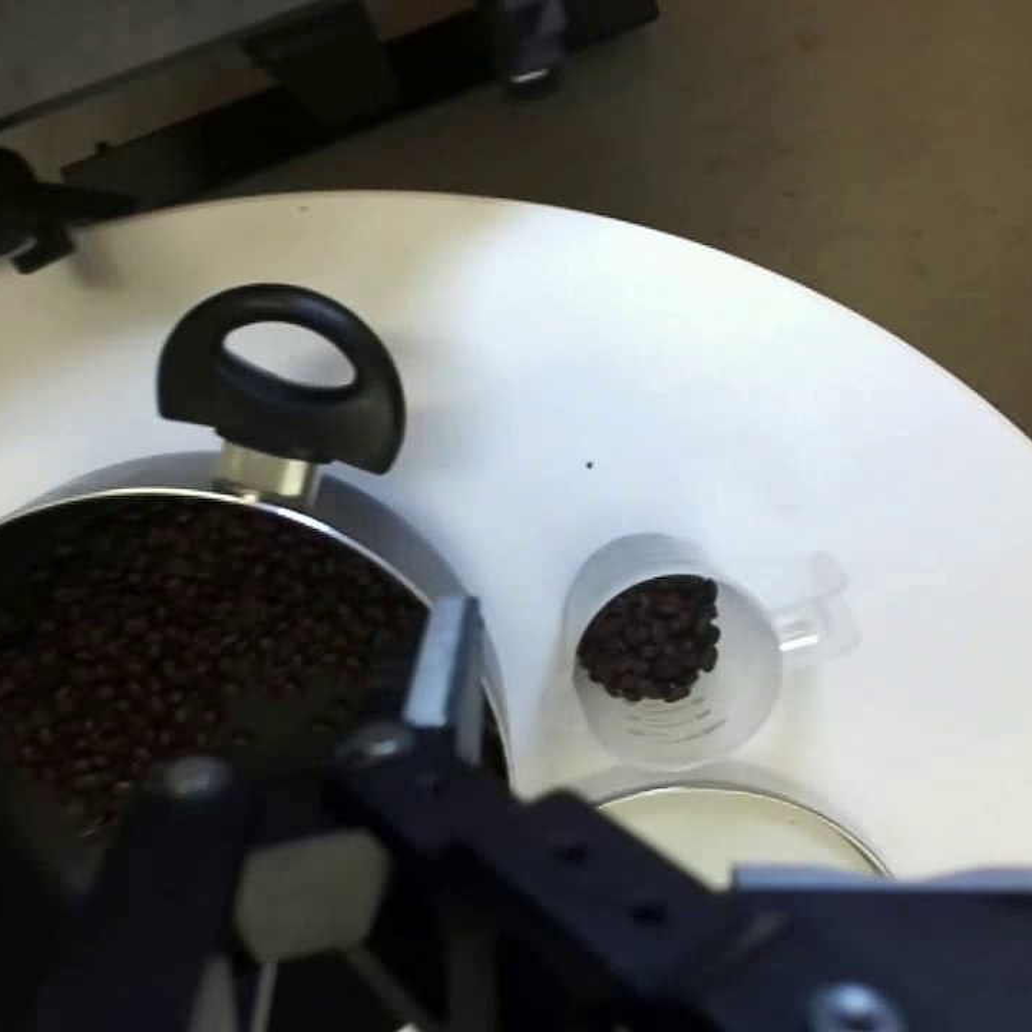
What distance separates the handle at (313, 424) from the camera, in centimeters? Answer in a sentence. Relative to the camera, the handle at (313, 424) sits at a depth of 35.6 centimeters.
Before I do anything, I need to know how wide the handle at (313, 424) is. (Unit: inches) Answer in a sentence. From the image, the width of the handle at (313, 424) is estimated at 3.2 inches.
